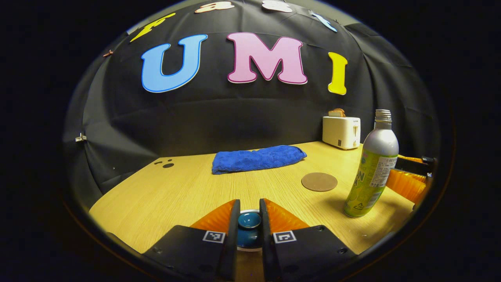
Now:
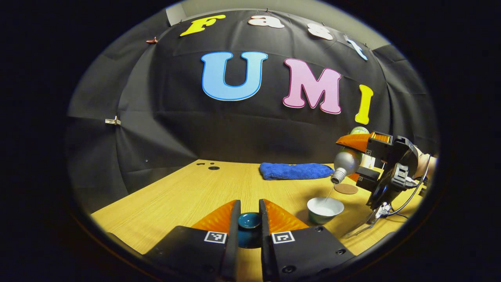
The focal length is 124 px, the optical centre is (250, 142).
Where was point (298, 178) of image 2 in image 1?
[255, 169]
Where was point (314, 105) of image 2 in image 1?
[270, 77]
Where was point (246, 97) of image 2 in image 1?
[185, 82]
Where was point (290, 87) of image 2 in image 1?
[235, 61]
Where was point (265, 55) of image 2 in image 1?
[204, 36]
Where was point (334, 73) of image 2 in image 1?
[294, 41]
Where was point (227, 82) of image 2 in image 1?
[164, 72]
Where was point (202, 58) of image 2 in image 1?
[142, 56]
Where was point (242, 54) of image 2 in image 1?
[180, 41]
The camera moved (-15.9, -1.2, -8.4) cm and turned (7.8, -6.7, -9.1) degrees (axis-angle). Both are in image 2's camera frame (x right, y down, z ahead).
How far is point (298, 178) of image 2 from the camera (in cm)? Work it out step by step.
In image 1: (255, 169)
Lens distortion: too large to triangulate
Depth ≈ 47.4 cm
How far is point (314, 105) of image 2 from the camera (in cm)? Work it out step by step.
In image 1: (270, 77)
Lens distortion: too large to triangulate
Depth ≈ 58.5 cm
